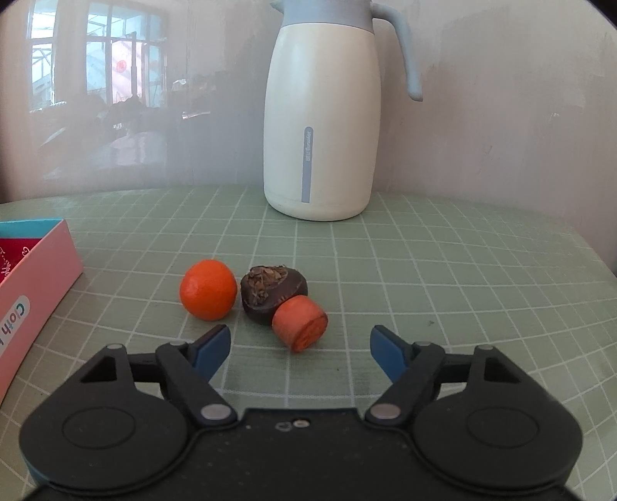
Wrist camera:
The distance from the camera to pixel 225,189 is 37.8 centimetres.
The camera's distance to pixel 453,308 comes out to 20.5 centimetres.
In the comparison between pixel 219,421 and pixel 441,95, the closer to the camera is pixel 219,421.
